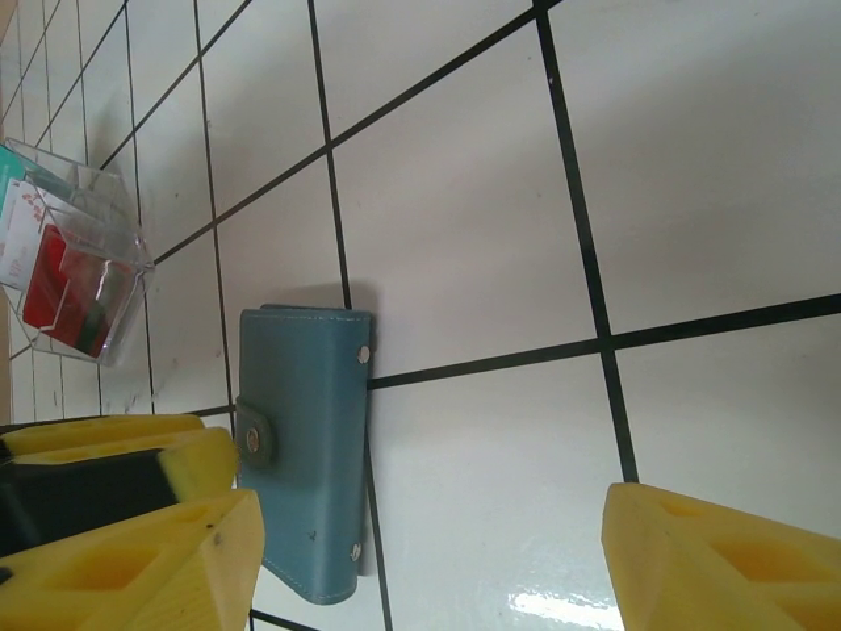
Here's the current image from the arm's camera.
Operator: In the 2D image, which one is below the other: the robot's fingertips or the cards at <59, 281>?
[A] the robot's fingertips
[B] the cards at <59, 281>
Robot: A
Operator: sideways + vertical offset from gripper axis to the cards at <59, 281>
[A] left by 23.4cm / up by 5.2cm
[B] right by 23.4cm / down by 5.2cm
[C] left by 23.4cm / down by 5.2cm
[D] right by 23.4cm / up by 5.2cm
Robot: C
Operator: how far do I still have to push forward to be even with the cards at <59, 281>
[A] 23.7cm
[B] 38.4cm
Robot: A
